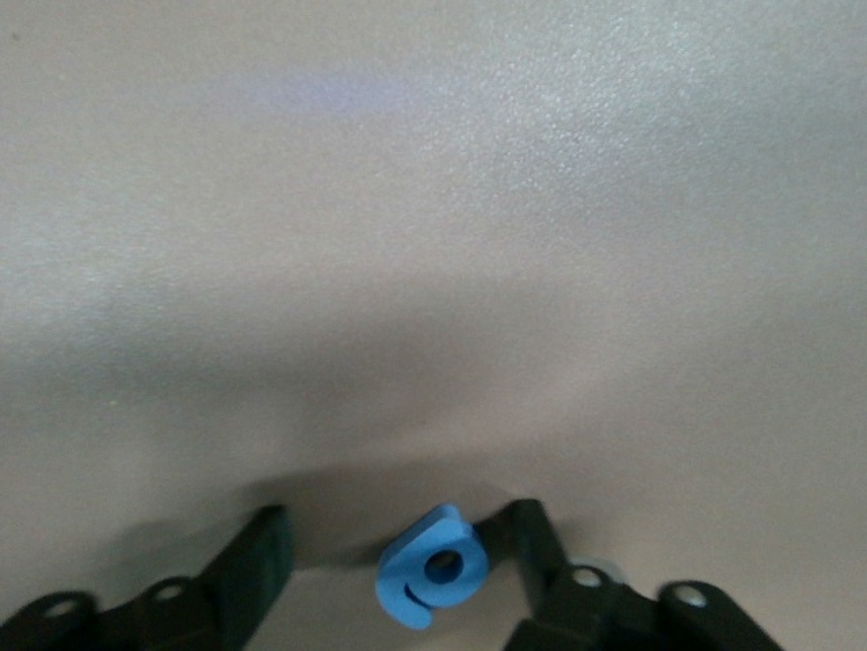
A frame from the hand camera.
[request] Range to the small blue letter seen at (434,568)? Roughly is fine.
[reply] 6 inches.
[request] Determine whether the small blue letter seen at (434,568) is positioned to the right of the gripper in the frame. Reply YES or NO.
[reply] YES.
